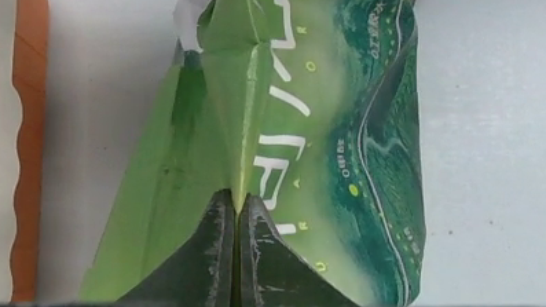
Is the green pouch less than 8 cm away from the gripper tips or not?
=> yes
